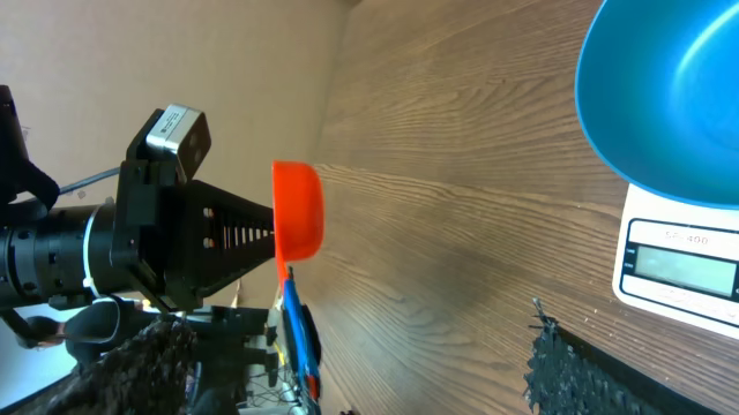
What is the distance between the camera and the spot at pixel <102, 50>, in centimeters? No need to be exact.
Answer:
about 67 cm
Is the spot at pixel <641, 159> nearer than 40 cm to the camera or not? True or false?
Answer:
true
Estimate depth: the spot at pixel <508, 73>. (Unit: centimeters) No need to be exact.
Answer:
about 42 cm
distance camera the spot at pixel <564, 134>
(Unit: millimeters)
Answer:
about 348 mm
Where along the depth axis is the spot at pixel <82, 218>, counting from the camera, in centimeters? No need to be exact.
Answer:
about 21 cm
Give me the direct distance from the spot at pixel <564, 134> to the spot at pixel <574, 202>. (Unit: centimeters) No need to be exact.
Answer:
about 7 cm
